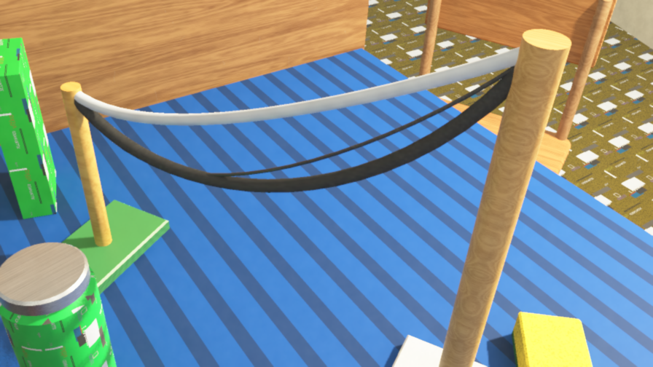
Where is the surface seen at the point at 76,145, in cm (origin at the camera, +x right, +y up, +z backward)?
(-23.7, 3.6, -61.2)

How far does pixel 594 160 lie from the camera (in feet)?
7.775

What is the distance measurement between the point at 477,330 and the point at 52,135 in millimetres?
640

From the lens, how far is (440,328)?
2.117ft

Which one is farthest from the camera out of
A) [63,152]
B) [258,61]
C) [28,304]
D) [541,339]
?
[258,61]

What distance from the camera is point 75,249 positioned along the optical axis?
500 mm

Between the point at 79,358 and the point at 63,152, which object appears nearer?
the point at 79,358

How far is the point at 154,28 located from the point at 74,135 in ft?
1.112

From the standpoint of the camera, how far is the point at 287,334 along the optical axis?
24.78 inches

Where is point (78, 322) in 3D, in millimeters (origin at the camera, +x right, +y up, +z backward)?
(-186, -104, -483)

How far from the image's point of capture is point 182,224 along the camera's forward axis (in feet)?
2.454

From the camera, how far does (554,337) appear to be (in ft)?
1.972

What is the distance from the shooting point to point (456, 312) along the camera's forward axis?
0.507 m

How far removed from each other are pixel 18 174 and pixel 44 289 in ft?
0.939

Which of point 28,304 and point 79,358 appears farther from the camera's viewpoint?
point 79,358

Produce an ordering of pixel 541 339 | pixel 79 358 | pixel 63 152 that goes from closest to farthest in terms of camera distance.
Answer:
pixel 79 358 < pixel 541 339 < pixel 63 152

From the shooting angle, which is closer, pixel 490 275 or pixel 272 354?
pixel 490 275

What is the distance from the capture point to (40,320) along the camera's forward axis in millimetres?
466

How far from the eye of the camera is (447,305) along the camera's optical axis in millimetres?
670

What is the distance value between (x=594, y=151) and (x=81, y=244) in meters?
2.145

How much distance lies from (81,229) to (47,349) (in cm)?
24.8

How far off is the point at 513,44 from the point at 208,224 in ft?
3.504

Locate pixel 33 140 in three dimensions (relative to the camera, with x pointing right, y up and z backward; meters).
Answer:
(-0.311, 0.045, -0.687)
